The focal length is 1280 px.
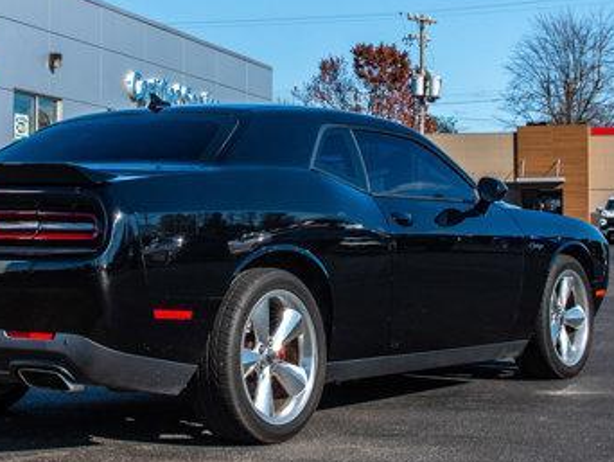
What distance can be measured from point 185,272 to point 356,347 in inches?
50.0

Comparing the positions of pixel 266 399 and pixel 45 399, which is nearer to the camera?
pixel 266 399

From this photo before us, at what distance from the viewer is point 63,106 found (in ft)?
90.9

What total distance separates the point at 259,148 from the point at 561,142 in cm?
6183

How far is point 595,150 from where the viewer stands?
66394 mm

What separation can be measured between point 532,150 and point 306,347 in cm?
6256

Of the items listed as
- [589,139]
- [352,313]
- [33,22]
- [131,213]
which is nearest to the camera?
[131,213]

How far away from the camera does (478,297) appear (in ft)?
22.9

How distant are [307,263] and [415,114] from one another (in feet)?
207

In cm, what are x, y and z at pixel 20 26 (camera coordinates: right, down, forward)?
(-591, -423, 2608)

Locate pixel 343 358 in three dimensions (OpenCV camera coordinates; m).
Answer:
(0.17, 0.59, 5.98)

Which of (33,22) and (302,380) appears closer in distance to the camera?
(302,380)

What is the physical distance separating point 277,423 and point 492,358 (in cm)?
208

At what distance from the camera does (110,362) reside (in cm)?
485

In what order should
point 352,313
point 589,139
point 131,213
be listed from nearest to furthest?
point 131,213
point 352,313
point 589,139

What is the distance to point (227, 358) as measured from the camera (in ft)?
17.0

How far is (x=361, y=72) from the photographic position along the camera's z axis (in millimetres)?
67952

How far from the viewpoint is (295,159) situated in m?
5.95

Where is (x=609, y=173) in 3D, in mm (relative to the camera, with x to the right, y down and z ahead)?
(15303, -2911, 66313)

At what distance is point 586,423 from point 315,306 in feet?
5.16

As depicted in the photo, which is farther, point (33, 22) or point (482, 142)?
point (482, 142)

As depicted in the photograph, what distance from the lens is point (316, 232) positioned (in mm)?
5740

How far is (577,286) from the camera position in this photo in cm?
813
